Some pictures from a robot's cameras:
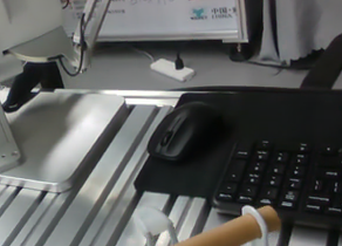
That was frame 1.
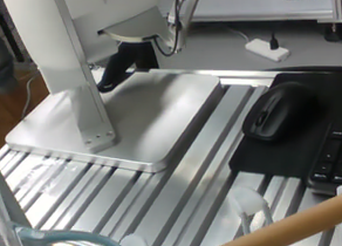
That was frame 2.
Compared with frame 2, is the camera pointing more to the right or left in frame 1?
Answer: Right.
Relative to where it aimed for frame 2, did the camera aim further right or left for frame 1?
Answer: Right.
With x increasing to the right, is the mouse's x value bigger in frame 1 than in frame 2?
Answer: No.
